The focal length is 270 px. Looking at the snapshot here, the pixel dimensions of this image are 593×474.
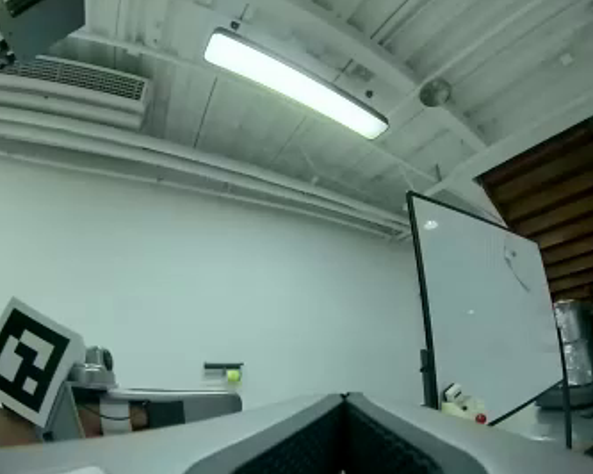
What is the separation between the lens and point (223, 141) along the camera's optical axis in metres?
2.34

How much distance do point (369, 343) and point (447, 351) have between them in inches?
81.33

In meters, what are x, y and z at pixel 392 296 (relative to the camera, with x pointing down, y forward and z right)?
(0.704, 2.986, 1.131)

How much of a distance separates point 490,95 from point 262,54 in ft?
5.36

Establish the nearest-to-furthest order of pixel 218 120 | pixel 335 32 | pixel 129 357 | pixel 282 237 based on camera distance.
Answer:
pixel 335 32 < pixel 129 357 < pixel 218 120 < pixel 282 237

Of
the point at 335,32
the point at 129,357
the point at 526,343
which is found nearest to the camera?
the point at 526,343

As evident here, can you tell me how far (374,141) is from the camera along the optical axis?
81.02 inches

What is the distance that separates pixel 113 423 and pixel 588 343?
3154 millimetres

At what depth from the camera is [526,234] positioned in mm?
2334

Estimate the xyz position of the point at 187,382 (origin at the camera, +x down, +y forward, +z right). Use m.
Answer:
(1.050, 1.811, -0.839)

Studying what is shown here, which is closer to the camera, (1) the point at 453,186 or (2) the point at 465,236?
(2) the point at 465,236

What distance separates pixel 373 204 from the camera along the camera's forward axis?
9.384ft

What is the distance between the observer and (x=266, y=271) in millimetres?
2440

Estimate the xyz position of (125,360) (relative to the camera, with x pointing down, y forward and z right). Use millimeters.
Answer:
(842, 1697, -1251)

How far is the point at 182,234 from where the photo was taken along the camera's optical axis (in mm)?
2236

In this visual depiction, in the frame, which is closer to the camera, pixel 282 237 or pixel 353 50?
pixel 353 50

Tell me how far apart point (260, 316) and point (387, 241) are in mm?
1906

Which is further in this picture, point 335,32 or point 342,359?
point 342,359

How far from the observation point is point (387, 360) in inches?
103.30

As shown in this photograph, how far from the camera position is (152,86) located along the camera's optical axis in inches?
68.18

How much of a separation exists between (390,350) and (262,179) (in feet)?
7.31

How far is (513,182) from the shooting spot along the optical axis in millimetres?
2150

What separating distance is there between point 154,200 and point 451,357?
7.824 ft
